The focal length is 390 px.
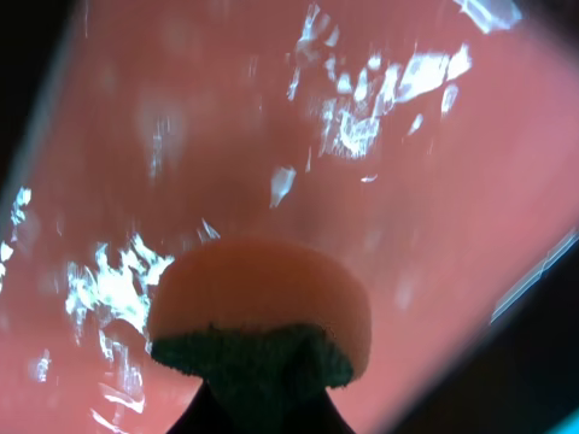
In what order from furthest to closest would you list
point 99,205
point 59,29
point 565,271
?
point 565,271, point 99,205, point 59,29

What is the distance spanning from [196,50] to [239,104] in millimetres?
19

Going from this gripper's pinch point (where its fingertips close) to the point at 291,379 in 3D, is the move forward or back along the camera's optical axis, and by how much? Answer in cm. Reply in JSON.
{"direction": "back", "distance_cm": 2.4}

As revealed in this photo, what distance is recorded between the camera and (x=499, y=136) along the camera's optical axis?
0.125 m

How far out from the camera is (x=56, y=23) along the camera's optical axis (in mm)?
101

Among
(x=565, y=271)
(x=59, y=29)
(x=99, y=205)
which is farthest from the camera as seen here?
(x=565, y=271)

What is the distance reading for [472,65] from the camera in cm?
11.5

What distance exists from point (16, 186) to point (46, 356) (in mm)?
73

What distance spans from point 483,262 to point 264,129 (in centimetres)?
9.1

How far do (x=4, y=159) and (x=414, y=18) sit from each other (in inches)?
5.02

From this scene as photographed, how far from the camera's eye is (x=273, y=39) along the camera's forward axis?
107mm

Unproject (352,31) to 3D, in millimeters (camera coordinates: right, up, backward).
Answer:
(17, 51, -108)

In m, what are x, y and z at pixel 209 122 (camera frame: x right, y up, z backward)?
(-0.024, 0.028, -0.116)

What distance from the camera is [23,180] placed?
0.387ft

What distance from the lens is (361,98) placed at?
116mm

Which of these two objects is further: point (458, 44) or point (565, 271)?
point (565, 271)

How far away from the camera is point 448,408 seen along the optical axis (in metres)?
0.168

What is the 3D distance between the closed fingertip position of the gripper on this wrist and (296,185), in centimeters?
5.5

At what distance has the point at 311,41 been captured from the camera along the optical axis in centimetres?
10.8

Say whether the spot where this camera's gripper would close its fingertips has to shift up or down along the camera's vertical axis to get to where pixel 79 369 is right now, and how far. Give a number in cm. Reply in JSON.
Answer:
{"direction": "down", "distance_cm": 2.8}

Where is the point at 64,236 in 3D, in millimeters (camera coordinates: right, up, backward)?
(-76, -7, -128)

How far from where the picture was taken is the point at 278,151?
0.397ft

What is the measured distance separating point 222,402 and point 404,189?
9.2 centimetres

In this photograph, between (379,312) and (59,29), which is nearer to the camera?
(59,29)

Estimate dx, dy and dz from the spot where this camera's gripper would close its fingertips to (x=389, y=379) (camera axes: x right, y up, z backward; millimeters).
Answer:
(49, -34, -72)

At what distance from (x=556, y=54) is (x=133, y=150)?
0.125 metres
